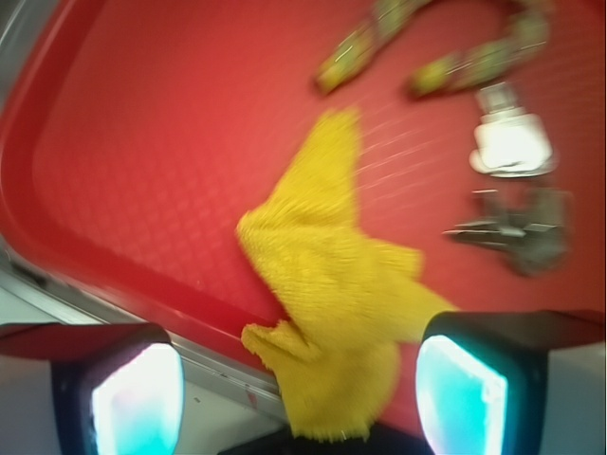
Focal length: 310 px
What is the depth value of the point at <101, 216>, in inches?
6.7 inches
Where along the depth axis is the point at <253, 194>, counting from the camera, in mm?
173 millimetres
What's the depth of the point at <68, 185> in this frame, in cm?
17.1 centimetres
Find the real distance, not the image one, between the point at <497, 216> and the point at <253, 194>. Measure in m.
0.139 metres
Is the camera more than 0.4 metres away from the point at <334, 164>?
no
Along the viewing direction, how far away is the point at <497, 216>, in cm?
17.2 centimetres
